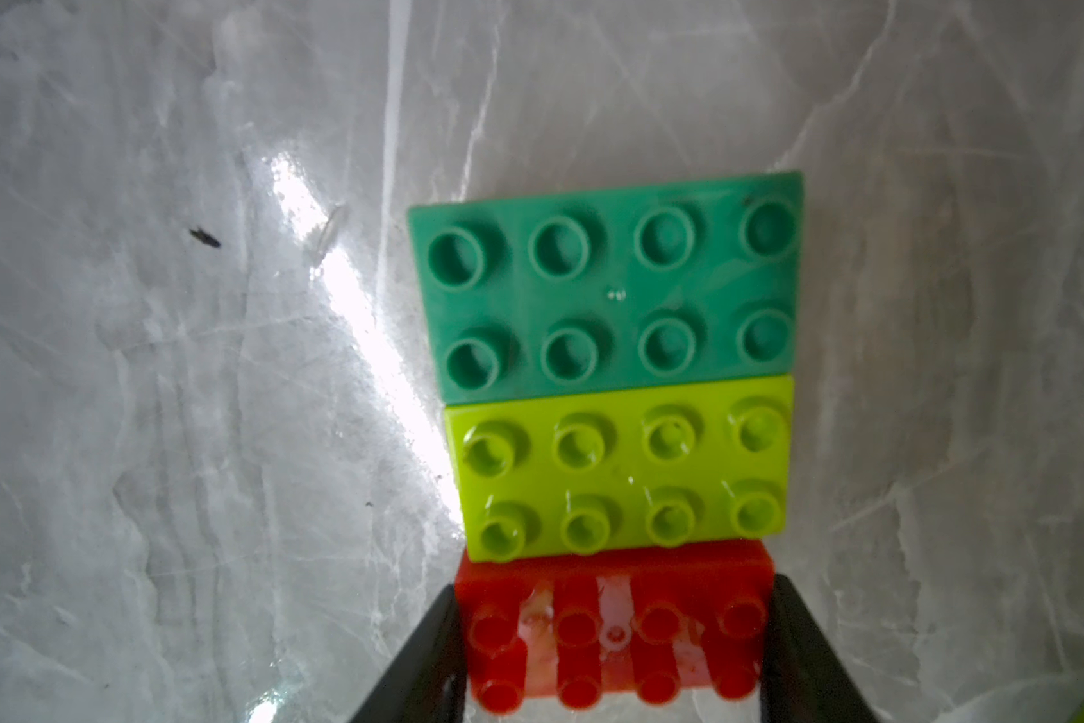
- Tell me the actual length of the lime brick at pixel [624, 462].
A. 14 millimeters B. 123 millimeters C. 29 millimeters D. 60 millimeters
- D. 60 millimeters
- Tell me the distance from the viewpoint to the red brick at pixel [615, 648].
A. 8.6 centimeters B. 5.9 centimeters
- A. 8.6 centimeters
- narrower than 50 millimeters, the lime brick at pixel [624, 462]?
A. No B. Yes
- B. Yes
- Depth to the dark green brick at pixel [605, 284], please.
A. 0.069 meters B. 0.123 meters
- A. 0.069 meters
